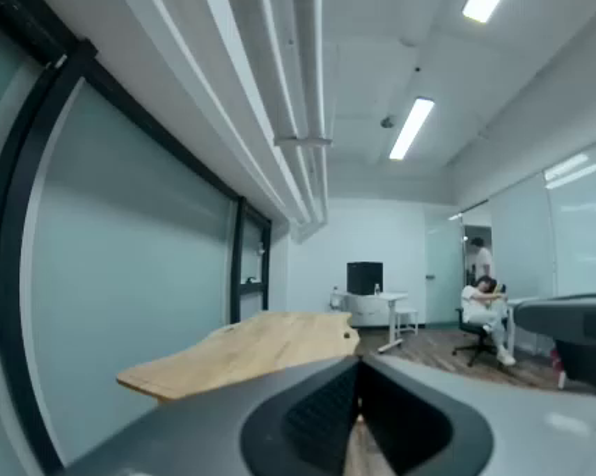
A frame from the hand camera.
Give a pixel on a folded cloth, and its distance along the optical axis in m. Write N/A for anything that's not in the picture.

N/A

At which pixel can you see the seated person, and how far away, in m? Write N/A for anything that's not in the picture.

(483, 311), 1.72 m

Tell me by how much the surface at (386, 130) is farther from the camera than the surface at (464, 109).

~0.84 m.

